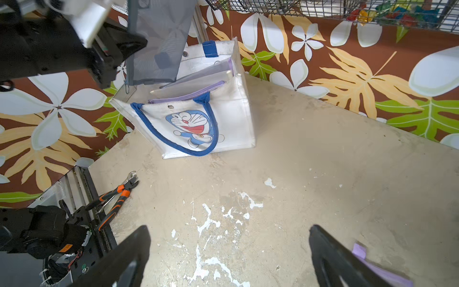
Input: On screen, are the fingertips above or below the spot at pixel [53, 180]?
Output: The fingertips appear below the spot at pixel [53, 180] in the 2D image.
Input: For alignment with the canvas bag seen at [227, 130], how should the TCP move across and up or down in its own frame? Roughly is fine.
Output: It's 1 centimeter left and 9 centimeters down in the gripper's frame.
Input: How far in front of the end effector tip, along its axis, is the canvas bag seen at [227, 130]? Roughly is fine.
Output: Still 35 centimeters.
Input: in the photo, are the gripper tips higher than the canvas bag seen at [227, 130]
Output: No.
